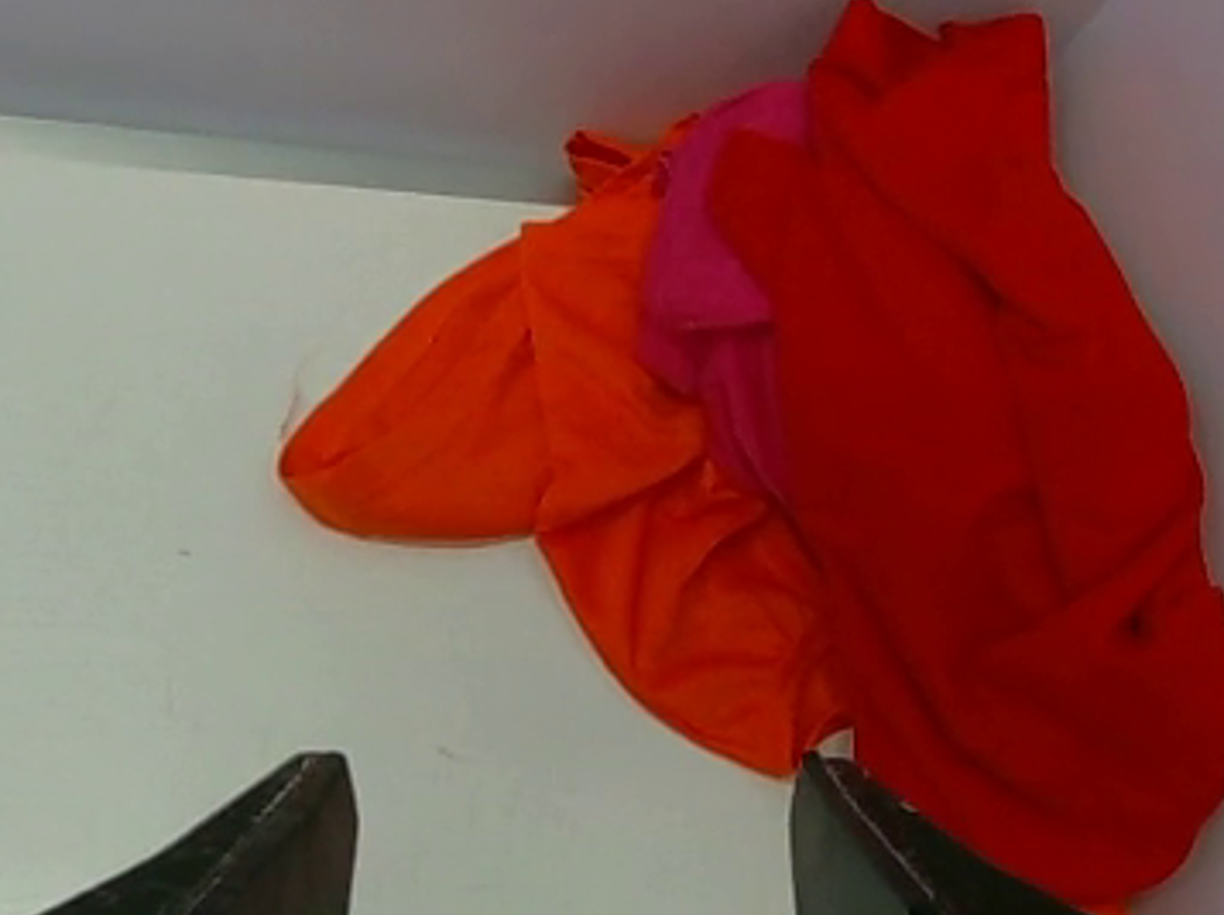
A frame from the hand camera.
**Question:** teleop here, will the cloth @ [982, 399] fit between the pads at 30 cm open? (Y/N)
**Answer:** Y

**Question:** Before I go further, how long is the cloth @ [982, 399]? A rough figure will do. Tell me briefly.
**Answer:** Roughly 34 cm at its longest.

